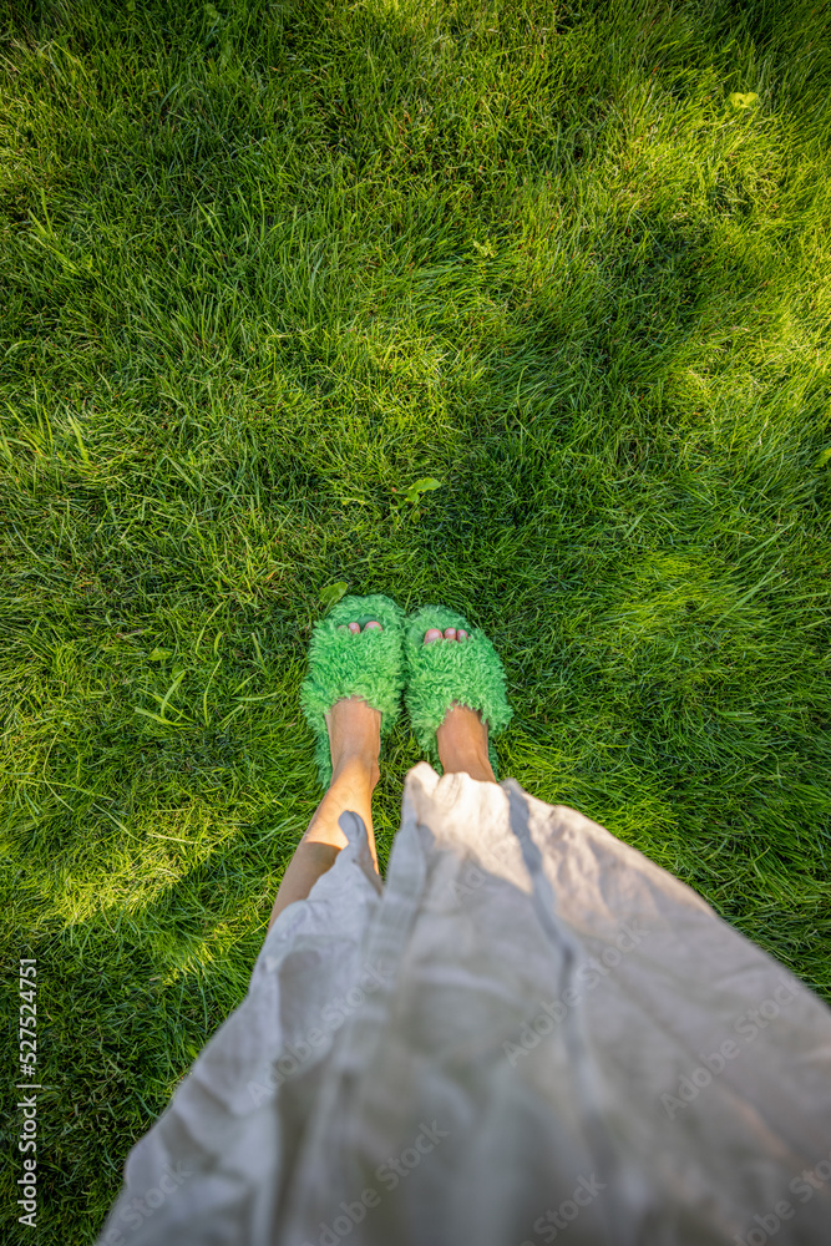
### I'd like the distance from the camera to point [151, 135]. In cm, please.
88.5 cm.

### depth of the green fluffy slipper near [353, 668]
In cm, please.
89.1 cm.

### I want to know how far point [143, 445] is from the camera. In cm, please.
90.1 cm.

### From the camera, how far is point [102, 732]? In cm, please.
88.8 cm.

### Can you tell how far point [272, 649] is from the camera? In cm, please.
90.7 cm.

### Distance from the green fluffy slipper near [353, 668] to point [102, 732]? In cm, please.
32.4 cm.

